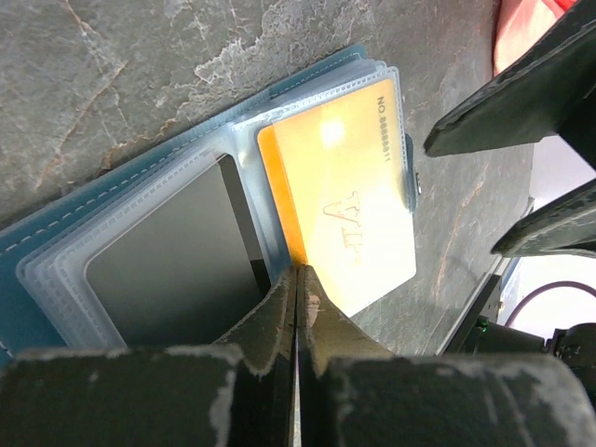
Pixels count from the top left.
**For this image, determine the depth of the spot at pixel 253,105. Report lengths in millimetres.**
127

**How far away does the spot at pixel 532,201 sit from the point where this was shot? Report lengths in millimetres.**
589

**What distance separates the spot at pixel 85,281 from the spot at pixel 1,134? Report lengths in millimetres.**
34

